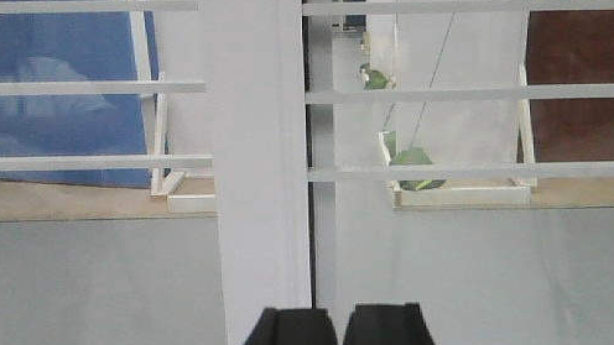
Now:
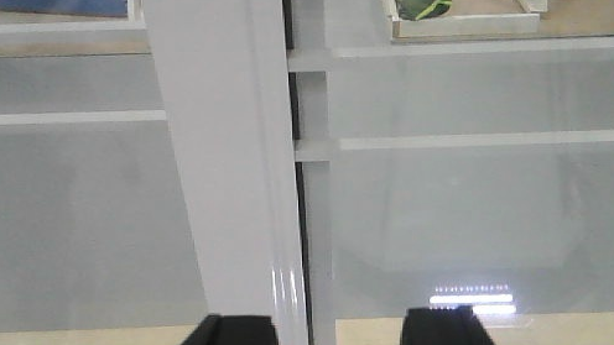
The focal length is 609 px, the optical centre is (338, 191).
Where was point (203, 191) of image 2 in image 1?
[231, 205]
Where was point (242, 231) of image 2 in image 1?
[261, 245]
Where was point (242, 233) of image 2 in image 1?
[260, 246]
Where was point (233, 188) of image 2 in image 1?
[256, 203]
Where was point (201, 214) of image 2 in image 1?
[227, 228]
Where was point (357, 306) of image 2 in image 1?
hidden
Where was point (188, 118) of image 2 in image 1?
[226, 139]
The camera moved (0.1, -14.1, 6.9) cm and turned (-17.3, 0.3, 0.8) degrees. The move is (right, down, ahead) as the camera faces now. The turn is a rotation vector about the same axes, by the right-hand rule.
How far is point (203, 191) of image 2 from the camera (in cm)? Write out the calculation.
In image 1: (231, 205)
Lens distortion: small
Corrected for the turn = (231, 205) rotated by (17.3, -0.3, -0.8) degrees = (222, 18)
Parallax in y = 18 - 191 = -173 px
Pixels from centre = 18 - 191 = -173 px
Depth = (focal length * move down - pixels from centre * move ahead) / parallax = (609 * (-14.1) - (-173) * 6.9) / (-173) = (-8586.9 - (-1193.7)) / (-173) = -7393.2 / (-173) = 42.7 cm
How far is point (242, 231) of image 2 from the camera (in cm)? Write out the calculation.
In image 1: (261, 245)
Lens distortion: small
Corrected for the turn = (261, 245) rotated by (17.3, -0.3, -0.8) degrees = (256, 60)
Parallax in y = 60 - 231 = -171 px
Pixels from centre = 60 - 191 = -131 px
Depth = (focal length * move down - pixels from centre * move ahead) / parallax = (609 * (-14.1) - (-131) * 6.9) / (-171) = (-8586.9 - (-903.9)) / (-171) = -7683 / (-171) = 44.9 cm
